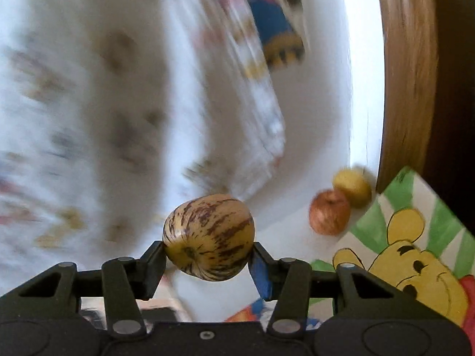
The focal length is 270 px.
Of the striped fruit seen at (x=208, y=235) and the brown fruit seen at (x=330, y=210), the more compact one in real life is the striped fruit.
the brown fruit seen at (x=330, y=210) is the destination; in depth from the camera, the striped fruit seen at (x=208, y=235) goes farther
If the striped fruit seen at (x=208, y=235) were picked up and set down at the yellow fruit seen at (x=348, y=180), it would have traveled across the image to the right.
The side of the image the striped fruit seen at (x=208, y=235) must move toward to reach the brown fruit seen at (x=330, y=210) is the right.
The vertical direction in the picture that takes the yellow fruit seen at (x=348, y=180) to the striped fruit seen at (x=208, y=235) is down.
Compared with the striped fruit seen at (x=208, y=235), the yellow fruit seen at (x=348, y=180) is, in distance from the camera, farther.
